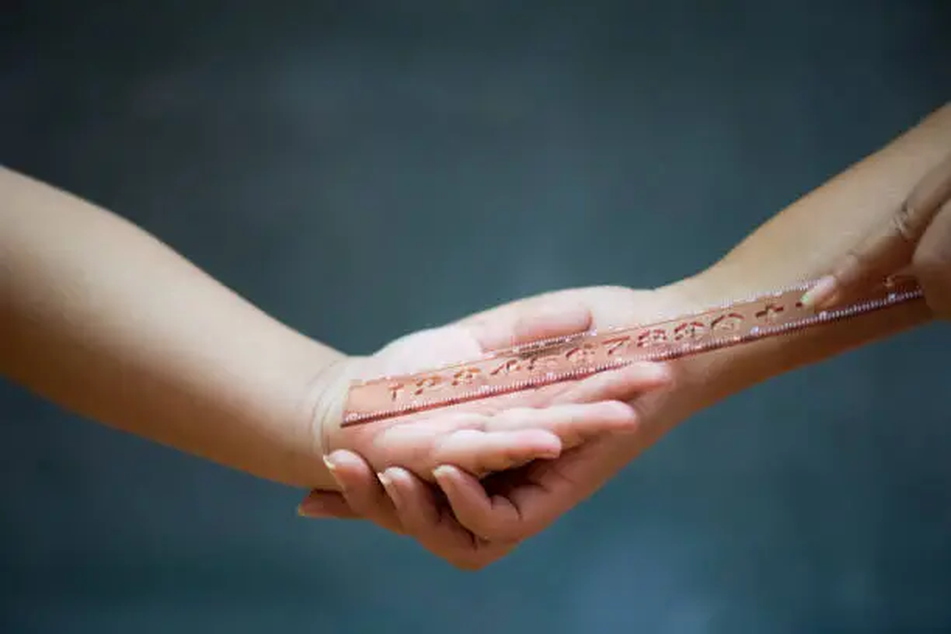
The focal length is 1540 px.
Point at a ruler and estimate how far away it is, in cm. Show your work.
Position in the image: (608, 351)
Edges: (347, 407), (916, 286)
Apparent span = √((916 − 347)² + (407 − 286)²) = 582 px
Physical span ≈ 21.5 cm
Distance from the camera = focal length × physical span ÷ apparent span = 1540 × 21.5 ÷ 582 = 56.9 cm
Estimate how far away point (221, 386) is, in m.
0.590
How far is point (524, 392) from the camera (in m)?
0.576
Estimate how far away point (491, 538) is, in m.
0.575
